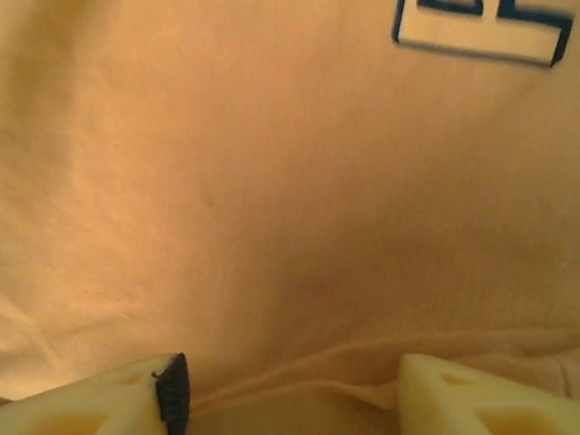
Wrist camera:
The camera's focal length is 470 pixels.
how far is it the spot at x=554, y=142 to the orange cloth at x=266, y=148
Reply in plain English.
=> Roughly 6 cm.
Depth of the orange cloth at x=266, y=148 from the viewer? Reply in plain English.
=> I'd estimate 11 cm.
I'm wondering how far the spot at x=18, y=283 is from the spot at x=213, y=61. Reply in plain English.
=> I get 8 cm.
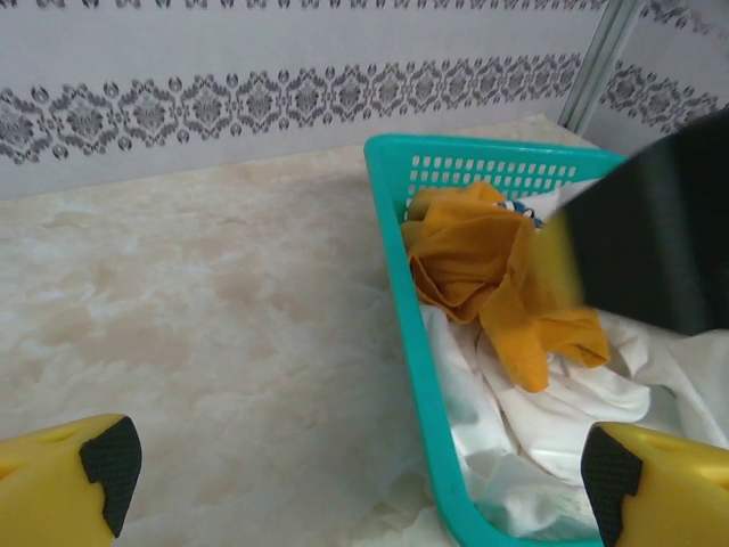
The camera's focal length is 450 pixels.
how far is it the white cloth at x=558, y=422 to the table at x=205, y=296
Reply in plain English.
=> Roughly 28 cm.
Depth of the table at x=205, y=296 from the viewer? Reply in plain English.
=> I'd estimate 38 cm.
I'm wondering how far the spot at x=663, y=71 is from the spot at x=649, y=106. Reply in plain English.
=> I get 5 cm.
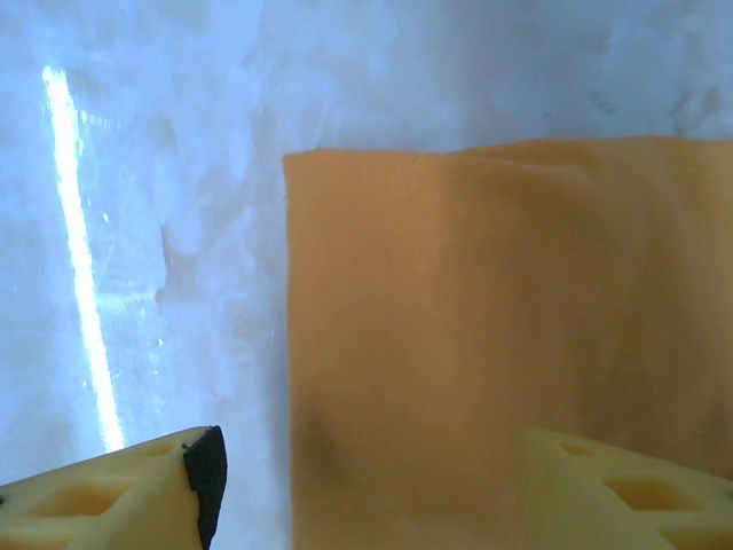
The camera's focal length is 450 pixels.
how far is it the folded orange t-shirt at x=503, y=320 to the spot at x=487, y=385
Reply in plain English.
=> Roughly 2 cm.
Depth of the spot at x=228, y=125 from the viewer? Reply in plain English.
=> I'd estimate 14 cm.
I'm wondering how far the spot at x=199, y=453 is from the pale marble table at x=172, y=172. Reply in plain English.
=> I get 9 cm.
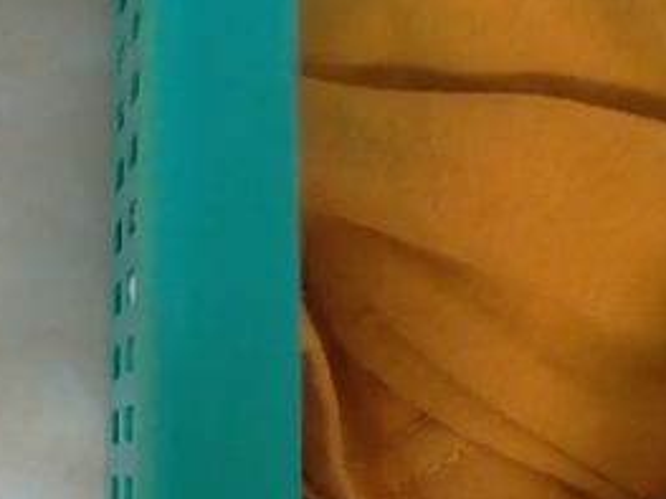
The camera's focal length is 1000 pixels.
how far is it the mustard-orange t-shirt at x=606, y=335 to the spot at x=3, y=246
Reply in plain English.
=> Roughly 11 cm.
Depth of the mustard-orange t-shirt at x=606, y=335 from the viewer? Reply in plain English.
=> I'd estimate 17 cm.
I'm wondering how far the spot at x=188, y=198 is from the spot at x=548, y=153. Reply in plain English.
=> I get 9 cm.
